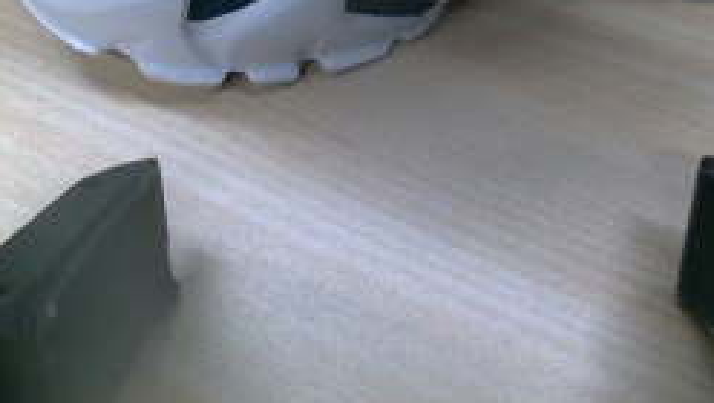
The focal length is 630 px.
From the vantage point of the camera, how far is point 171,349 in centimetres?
9.9

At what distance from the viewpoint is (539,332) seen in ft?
0.32

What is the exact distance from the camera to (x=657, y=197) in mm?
107

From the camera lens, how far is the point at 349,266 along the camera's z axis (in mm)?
104

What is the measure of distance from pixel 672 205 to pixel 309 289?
63 millimetres

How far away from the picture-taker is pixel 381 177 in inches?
4.33

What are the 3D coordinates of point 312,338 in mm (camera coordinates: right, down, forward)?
(-7, 21, 99)

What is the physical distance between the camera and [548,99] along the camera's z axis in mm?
115

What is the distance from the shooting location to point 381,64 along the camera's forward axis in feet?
0.39

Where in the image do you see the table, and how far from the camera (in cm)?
(453,168), 11.0 cm

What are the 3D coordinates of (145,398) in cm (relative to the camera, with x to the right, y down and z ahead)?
(-3.1, 2.9, 9.6)

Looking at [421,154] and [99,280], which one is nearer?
[99,280]

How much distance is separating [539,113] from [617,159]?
1.6 cm

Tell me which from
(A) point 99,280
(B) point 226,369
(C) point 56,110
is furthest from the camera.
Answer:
(C) point 56,110

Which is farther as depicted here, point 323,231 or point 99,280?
point 323,231

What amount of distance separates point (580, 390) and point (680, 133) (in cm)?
5.1

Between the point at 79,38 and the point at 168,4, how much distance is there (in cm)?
2.1

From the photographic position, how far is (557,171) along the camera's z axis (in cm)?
10.9
